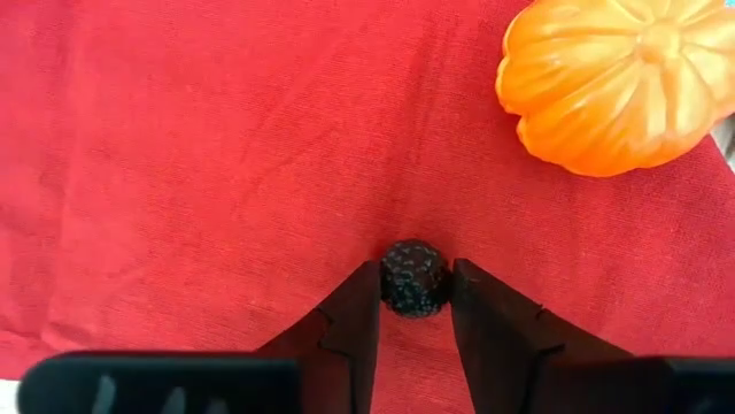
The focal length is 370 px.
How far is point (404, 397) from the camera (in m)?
0.11
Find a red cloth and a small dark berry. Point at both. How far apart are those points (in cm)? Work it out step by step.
Red cloth: pixel (208, 173), depth ≈ 11.5 cm
Small dark berry: pixel (414, 276), depth ≈ 9.8 cm
Offset in the image plane ≈ 6.8 cm
Depth offset = 11.5 - 9.8 = 1.7 cm
Distance = sqrt(offset in the image plane^2 + depth offset^2) = sqrt(6.8^2 + 1.7^2) = 7.0 cm
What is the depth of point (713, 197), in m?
0.10
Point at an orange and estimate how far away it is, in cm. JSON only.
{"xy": [620, 81], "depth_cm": 7.4}
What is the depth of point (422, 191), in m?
0.11
